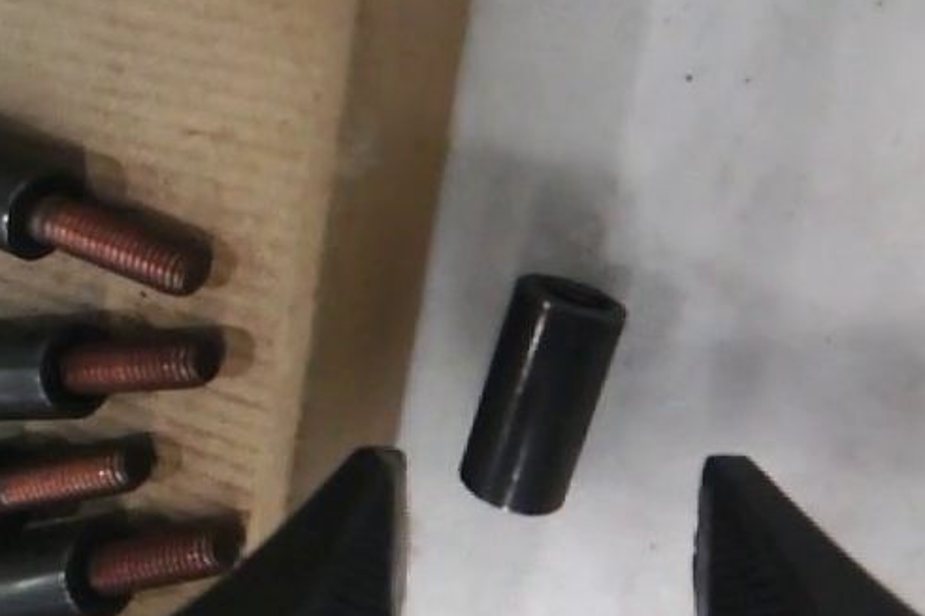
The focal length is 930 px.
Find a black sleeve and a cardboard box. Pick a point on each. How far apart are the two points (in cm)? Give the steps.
Black sleeve: at (543, 392), depth ≈ 13.9 cm
Cardboard box: at (179, 81), depth ≈ 16.6 cm
Offset across the image ≈ 8.2 cm
Depth offset = 16.6 − 13.9 = 2.7 cm
Straight-line distance = √(offset across the image² + depth offset²) = √(8.2² + 2.7²) = 8.6 cm
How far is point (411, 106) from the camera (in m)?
0.136
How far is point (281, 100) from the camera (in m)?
0.160
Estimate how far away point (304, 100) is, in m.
0.159
